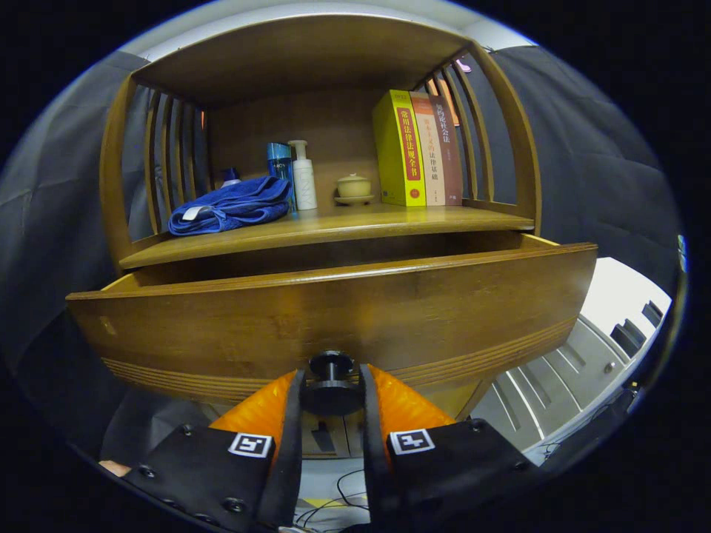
Looking through the camera, the surface at (190, 326) is about 13.7 cm away.
The surface at (403, 232) lies at roughly 24.4 cm from the camera.
The surface at (392, 306) lies at roughly 15.0 cm from the camera.
For the surface at (312, 220) versus the surface at (296, 121), closer to the camera is the surface at (312, 220).
Going straight from the surface at (312, 220) to the surface at (296, 121) covers 46.4 cm.
The distance from the camera to the surface at (221, 370) is 15.0 cm.
